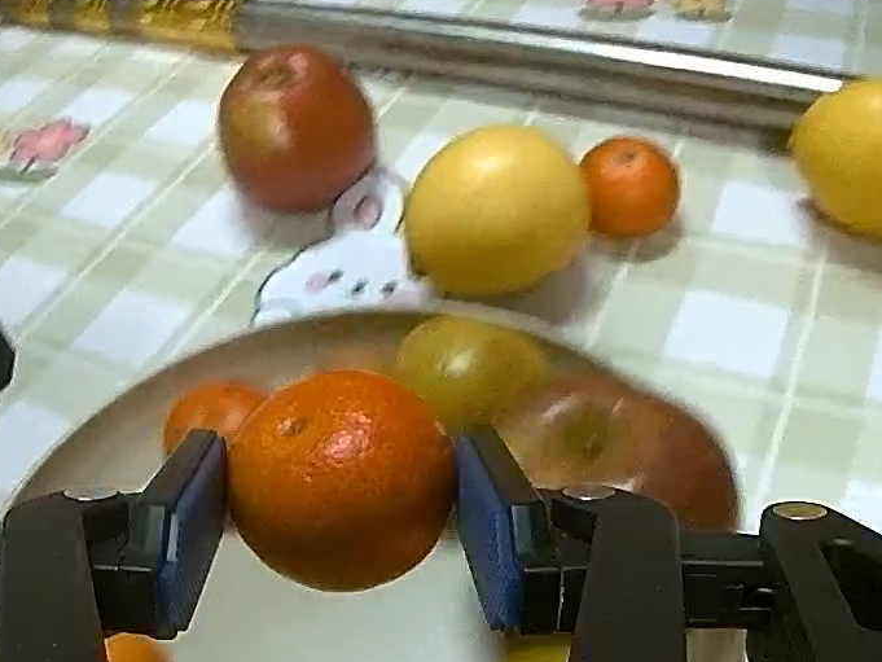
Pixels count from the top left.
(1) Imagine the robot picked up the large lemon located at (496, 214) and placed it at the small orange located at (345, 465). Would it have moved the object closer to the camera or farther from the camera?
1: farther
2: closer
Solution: 2
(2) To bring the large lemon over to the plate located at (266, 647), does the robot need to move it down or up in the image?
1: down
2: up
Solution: 1
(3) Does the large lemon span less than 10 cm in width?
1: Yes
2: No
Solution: 1
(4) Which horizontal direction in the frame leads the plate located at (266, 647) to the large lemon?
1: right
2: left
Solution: 1
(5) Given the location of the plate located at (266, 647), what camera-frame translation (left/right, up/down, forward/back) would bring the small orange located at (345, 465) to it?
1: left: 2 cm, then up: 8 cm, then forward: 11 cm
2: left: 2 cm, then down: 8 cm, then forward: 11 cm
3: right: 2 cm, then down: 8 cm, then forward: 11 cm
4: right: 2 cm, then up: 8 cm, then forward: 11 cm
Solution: 2
